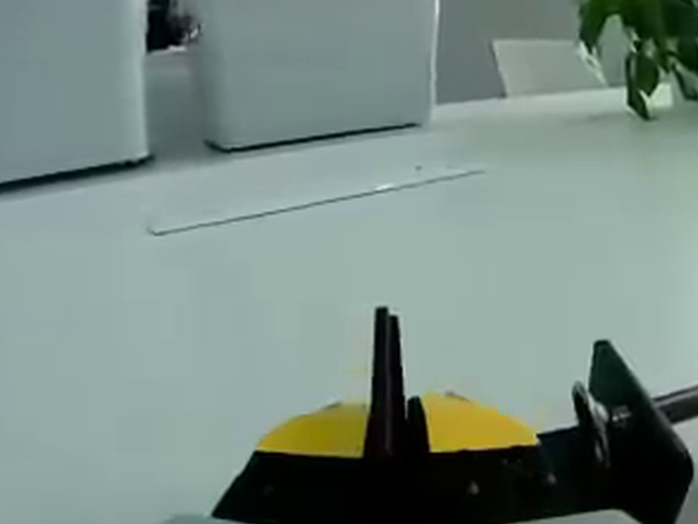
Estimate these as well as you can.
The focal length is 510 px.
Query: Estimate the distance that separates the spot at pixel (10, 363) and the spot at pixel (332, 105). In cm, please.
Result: It's about 59 centimeters.
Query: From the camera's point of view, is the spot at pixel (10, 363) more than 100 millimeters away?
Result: yes
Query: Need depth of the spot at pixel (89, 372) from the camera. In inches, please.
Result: Roughly 7 inches.
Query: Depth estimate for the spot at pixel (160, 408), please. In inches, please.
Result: Depth: 6 inches.
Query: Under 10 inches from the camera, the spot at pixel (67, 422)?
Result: yes
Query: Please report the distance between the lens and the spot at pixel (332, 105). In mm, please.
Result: It's roughly 688 millimeters from the lens.
